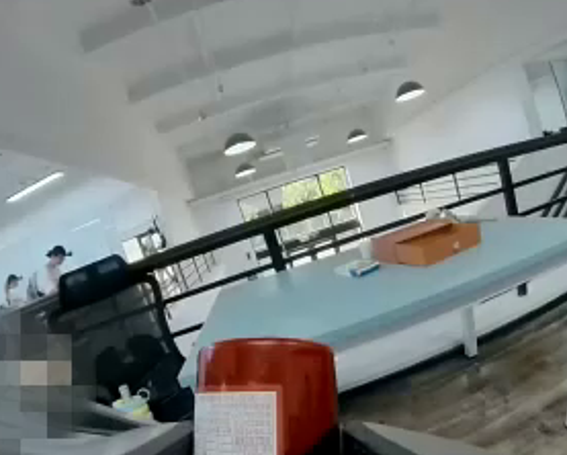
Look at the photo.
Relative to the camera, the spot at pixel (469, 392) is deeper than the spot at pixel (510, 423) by 0.26 metres.
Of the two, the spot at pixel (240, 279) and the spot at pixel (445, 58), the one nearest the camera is the spot at pixel (240, 279).
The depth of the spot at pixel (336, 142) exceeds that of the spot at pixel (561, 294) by 4.65 metres.
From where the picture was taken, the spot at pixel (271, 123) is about 5.80 metres away.
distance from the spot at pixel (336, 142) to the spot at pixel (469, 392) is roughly 5.65 metres
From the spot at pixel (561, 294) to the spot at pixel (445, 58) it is 4.83 metres.
